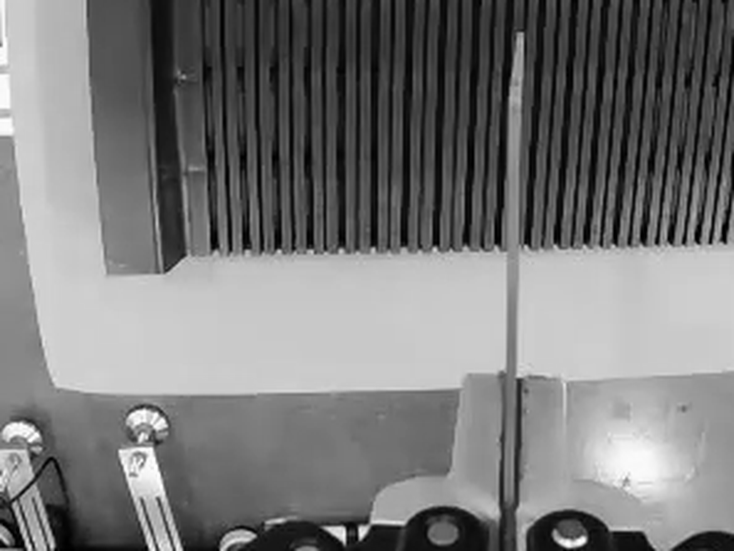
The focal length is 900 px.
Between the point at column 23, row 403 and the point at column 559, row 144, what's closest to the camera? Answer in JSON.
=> {"answer": "point at column 559, row 144"}
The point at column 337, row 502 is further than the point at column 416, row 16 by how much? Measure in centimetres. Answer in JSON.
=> {"answer_cm": 122}
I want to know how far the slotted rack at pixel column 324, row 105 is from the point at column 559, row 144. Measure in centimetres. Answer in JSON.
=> {"answer_cm": 12}
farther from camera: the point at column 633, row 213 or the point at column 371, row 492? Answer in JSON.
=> {"answer": "point at column 371, row 492"}
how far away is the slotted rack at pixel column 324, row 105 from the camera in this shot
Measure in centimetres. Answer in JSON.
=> {"answer_cm": 41}
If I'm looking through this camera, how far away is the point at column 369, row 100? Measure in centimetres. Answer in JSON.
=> {"answer_cm": 41}
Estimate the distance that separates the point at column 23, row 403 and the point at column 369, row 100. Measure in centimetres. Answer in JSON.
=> {"answer_cm": 130}
